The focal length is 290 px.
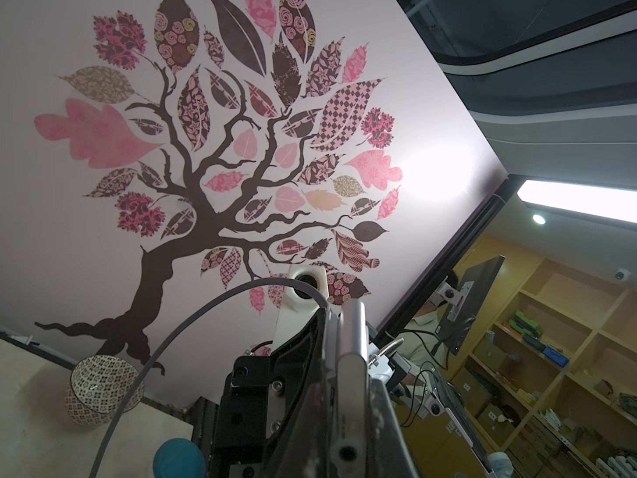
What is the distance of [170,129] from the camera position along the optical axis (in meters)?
0.583

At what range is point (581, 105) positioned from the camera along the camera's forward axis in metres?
1.795

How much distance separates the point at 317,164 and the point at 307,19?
0.265 metres

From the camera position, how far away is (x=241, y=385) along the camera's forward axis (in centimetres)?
18.1

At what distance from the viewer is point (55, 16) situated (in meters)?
0.509

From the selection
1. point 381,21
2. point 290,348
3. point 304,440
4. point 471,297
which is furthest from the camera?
point 471,297

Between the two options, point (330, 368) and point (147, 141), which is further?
point (147, 141)

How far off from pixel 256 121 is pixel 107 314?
48.1 centimetres

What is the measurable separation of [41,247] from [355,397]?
28.61 inches

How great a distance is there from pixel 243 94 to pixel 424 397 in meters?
0.848

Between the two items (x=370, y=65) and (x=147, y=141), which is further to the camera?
(x=370, y=65)

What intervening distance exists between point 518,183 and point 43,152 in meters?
1.030

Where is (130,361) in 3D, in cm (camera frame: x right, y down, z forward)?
(-40.3, 24.8, 67.5)

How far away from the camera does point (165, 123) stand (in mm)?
578

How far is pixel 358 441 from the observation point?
73mm

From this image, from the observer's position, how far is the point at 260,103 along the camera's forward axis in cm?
60.5

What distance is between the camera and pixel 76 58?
1.730ft

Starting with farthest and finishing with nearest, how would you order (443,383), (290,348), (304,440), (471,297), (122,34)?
(443,383)
(471,297)
(122,34)
(290,348)
(304,440)

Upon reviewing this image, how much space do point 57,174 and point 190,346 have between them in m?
0.405

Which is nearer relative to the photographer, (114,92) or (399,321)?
(114,92)

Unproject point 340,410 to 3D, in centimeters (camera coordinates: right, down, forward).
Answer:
(0.6, 4.1, 7.5)

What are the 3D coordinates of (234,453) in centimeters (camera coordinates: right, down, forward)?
(-4.5, 10.9, 16.5)

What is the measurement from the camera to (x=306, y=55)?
59.9cm
